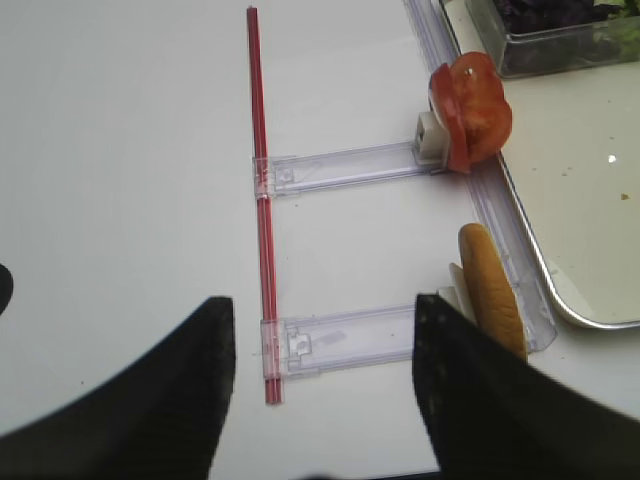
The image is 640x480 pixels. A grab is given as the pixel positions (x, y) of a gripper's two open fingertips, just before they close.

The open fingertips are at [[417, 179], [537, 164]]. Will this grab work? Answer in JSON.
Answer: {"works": false, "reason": "slips"}

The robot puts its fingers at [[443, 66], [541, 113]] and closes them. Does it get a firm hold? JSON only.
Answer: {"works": false, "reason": "slips"}

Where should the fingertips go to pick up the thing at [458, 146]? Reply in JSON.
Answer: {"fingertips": [[414, 97], [521, 142]]}

